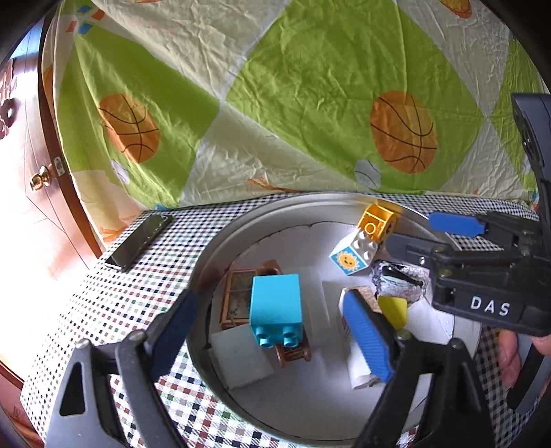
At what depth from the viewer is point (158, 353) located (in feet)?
0.211

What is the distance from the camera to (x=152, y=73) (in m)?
0.251

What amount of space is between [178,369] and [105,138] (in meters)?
0.449

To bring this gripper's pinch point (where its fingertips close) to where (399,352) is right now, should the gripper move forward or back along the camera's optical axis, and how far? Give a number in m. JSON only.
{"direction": "back", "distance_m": 0.071}

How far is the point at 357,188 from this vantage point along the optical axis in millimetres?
388

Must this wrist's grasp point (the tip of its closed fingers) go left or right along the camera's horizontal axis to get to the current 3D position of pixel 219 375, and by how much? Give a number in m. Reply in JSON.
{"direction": "left", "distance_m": 0.037}

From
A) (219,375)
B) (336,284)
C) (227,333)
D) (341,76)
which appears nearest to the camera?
(219,375)

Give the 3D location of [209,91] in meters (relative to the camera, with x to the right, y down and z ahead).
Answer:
(-0.101, -0.243, 0.283)

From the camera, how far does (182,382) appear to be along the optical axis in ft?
0.480

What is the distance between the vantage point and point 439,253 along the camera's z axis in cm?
9.0

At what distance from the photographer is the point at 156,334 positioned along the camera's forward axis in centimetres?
7.0

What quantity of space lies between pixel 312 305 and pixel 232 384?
0.315 feet

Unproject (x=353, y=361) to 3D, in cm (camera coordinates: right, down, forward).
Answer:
(6.9, 10.4, 14.1)

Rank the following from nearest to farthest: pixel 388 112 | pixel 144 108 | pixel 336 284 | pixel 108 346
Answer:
pixel 108 346, pixel 336 284, pixel 388 112, pixel 144 108

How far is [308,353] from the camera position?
0.424 ft

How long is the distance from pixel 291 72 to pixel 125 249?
41.0cm

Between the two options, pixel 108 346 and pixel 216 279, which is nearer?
pixel 108 346

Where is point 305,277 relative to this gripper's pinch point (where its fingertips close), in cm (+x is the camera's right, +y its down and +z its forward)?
(3.6, 0.7, 7.2)

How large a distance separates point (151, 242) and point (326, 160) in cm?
35.3

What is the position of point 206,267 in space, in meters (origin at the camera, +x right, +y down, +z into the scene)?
(-0.063, 0.032, 0.203)

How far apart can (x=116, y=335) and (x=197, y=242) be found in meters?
0.190

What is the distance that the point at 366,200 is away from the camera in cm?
24.9

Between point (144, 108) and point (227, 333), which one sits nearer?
point (227, 333)

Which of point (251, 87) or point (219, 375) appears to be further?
point (251, 87)

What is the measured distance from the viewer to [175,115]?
305mm

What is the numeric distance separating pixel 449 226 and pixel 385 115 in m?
0.234

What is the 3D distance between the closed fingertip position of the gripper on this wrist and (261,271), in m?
0.062
